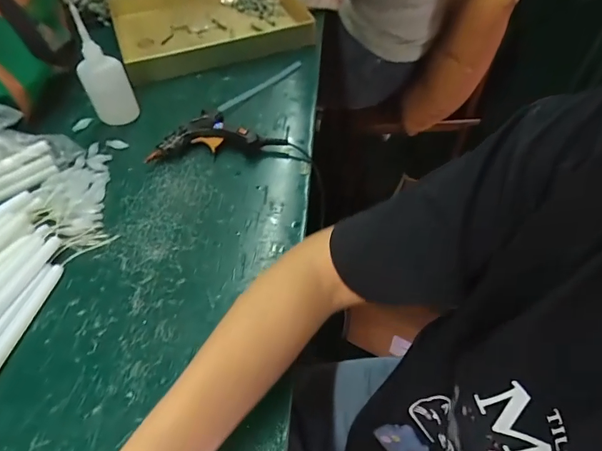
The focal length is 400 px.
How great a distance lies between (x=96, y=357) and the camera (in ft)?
1.20

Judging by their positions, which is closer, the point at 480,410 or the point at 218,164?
the point at 480,410

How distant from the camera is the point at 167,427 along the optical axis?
0.25 m

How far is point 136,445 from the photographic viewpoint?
238mm

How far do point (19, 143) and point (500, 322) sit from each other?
544 mm

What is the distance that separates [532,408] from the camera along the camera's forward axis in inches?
8.95

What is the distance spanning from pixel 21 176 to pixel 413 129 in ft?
3.29

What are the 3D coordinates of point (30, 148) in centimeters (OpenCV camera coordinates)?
(-32.7, -9.3, 48.3)

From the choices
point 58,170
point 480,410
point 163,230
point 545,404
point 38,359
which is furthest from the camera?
point 58,170

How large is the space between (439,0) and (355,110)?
1.158 ft

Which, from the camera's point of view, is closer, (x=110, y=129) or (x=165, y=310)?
(x=165, y=310)

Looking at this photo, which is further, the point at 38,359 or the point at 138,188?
the point at 138,188

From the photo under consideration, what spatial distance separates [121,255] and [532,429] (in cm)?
39.7

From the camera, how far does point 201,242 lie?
446 mm

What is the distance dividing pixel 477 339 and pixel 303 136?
37.2 cm

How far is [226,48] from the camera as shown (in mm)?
639

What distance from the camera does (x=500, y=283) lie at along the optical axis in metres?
0.24

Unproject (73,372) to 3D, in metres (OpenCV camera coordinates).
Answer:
(-0.203, 0.132, 0.358)

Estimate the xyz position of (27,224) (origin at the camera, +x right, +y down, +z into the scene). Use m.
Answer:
(-0.293, -0.001, 0.429)

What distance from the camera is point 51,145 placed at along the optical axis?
505mm

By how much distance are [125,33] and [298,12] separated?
337mm

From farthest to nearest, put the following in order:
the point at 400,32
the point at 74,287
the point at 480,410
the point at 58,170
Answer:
the point at 400,32 → the point at 58,170 → the point at 74,287 → the point at 480,410

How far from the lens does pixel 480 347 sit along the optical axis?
25.7 cm
